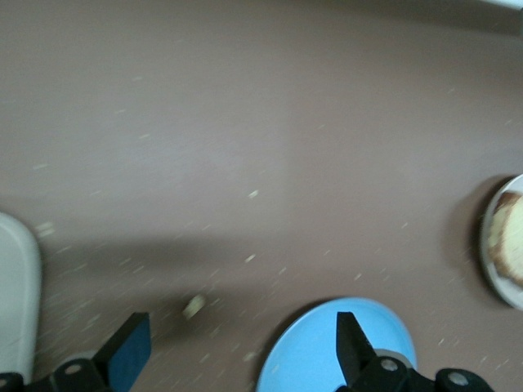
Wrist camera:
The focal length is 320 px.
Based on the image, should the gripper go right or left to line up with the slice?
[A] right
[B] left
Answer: [A] right
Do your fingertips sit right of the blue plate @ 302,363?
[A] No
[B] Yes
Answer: [A] No
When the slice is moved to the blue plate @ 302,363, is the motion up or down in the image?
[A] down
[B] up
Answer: [A] down
